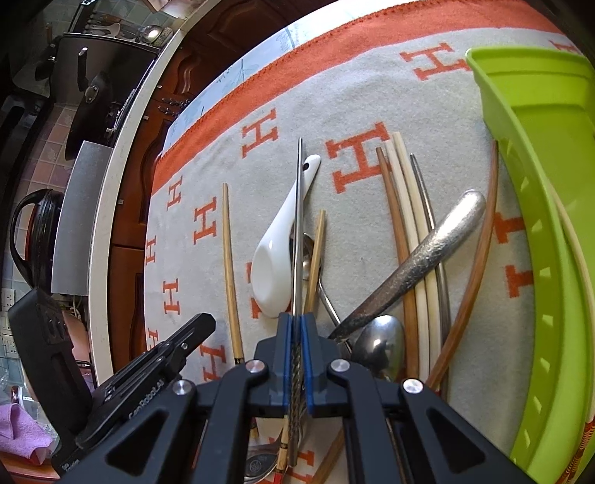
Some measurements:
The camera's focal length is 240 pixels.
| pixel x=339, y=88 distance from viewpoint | 16.5 centimeters. |
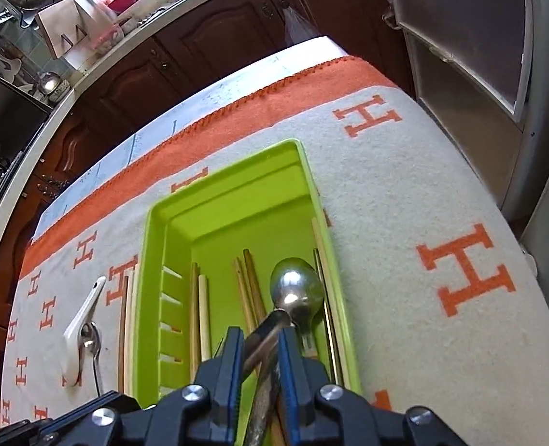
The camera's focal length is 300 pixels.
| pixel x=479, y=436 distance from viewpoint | 8.7 centimeters. |
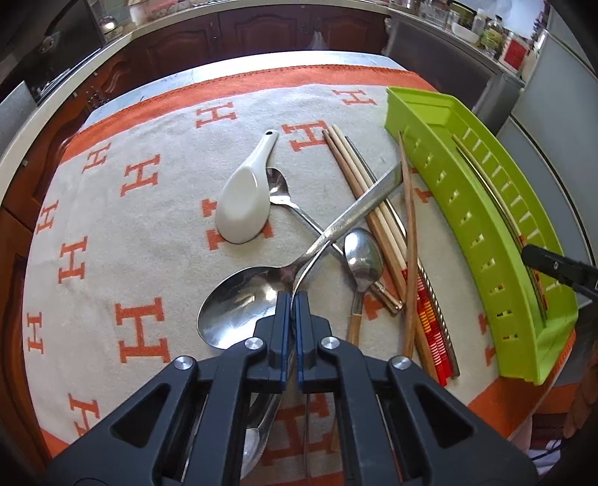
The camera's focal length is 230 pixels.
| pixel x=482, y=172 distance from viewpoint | 19.2 centimeters. |
